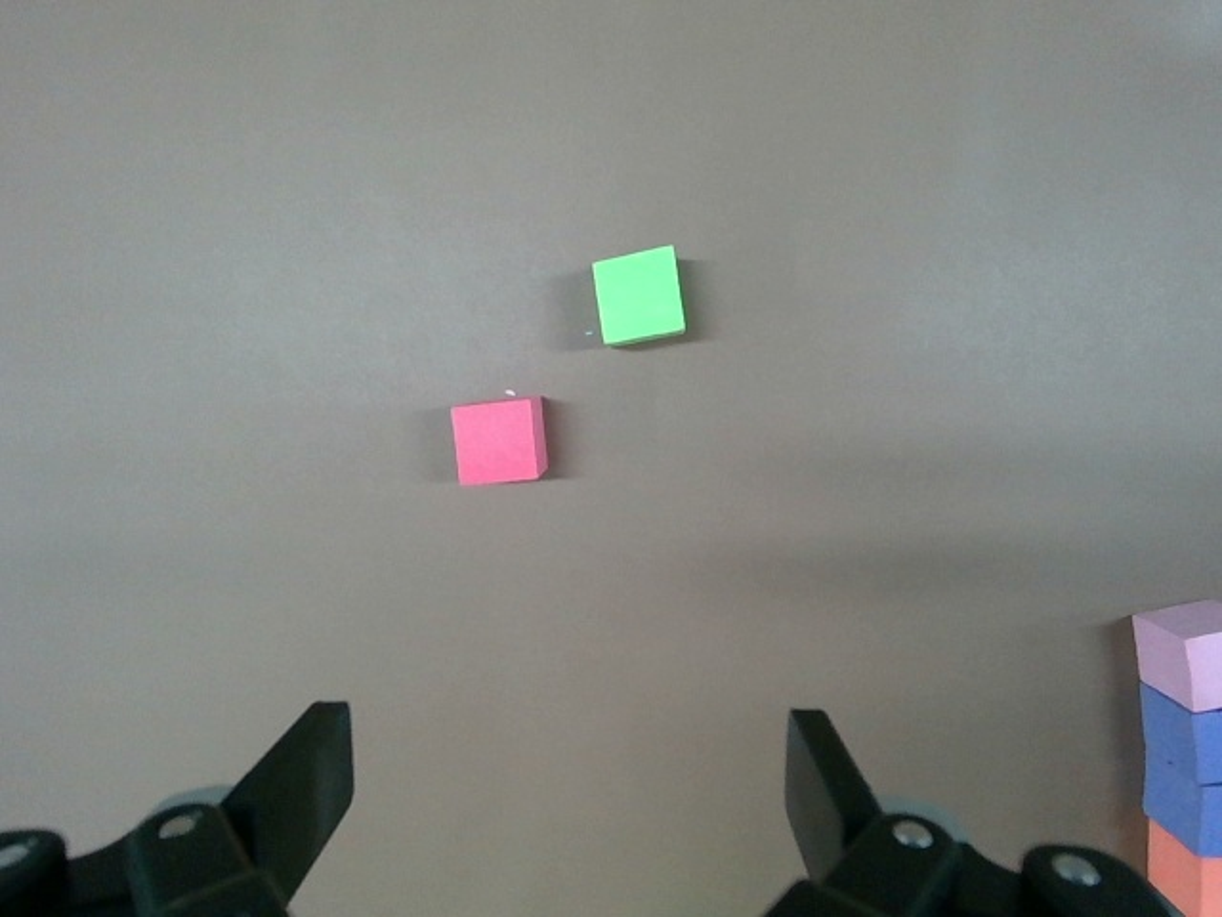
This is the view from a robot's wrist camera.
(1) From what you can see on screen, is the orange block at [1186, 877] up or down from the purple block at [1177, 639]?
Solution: down
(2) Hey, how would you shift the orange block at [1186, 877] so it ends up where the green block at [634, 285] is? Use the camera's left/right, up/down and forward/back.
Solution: left 444 millimetres; up 459 millimetres; back 60 millimetres
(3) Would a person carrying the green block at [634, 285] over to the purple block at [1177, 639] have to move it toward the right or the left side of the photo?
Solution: right
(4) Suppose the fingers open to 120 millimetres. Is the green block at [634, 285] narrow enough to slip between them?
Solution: yes
